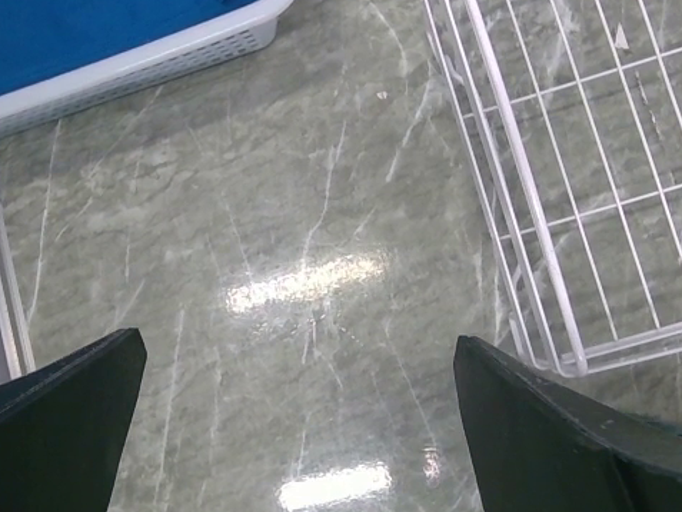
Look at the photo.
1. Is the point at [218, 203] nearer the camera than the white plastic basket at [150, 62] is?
No.
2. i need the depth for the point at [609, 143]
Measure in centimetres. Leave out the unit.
41.4
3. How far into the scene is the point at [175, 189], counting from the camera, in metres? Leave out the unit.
0.440
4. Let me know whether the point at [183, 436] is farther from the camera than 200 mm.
Yes.
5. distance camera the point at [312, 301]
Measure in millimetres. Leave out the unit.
422
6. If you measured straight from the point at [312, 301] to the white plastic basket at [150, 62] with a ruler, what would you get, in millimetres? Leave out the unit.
197
